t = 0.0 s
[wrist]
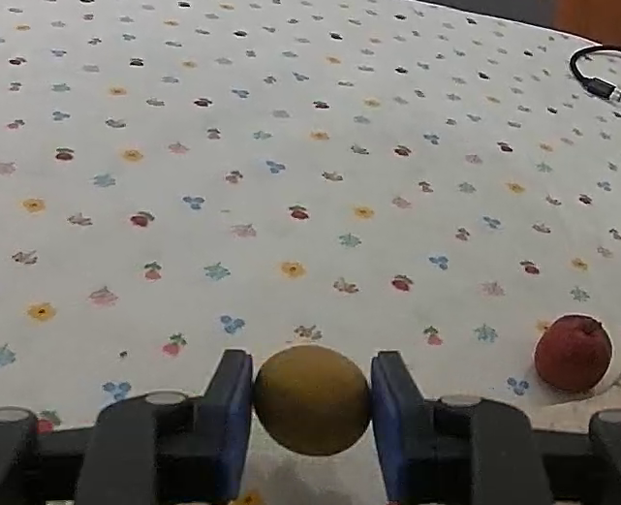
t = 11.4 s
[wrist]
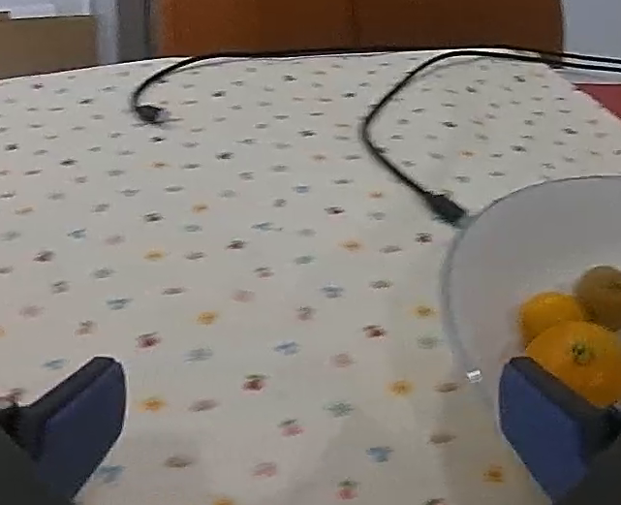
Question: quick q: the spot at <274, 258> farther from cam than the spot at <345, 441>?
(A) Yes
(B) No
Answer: (A)

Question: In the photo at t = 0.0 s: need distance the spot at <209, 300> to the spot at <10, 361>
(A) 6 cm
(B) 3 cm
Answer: (A)

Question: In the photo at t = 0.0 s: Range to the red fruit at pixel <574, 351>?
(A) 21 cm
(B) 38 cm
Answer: (A)

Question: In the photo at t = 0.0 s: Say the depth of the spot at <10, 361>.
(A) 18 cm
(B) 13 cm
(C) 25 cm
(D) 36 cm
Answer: (A)

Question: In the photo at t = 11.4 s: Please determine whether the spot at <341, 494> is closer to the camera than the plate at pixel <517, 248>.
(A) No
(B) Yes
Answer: (B)

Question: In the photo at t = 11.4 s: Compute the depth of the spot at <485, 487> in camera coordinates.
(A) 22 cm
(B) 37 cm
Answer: (A)

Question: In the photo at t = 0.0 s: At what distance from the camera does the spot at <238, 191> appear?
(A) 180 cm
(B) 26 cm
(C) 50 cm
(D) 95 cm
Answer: (B)

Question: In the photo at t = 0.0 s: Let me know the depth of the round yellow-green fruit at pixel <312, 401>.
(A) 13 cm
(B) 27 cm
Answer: (A)

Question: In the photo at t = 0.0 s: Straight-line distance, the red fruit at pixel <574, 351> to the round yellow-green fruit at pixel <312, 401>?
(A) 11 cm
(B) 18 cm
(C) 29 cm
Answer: (A)

